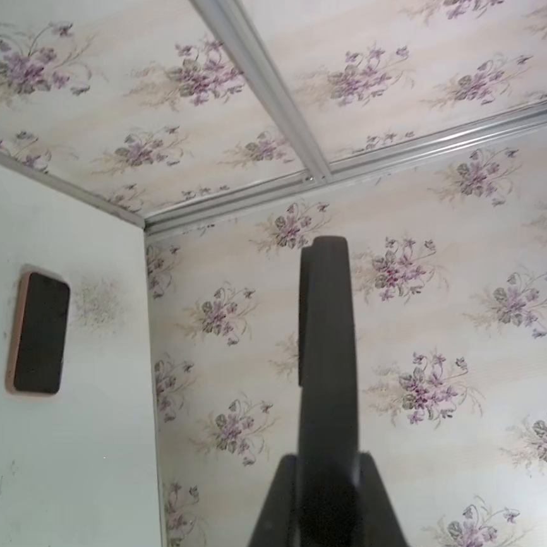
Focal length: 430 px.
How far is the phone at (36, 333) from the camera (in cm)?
55.6
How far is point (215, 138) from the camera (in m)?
0.733
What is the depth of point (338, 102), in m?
0.714
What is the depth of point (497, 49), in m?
0.667
